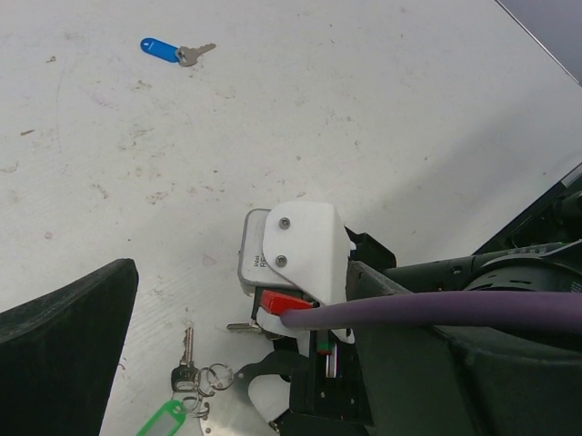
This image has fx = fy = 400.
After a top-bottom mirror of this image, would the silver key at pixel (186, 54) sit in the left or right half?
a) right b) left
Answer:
b)
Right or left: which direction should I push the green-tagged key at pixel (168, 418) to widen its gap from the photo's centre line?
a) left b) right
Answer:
a)
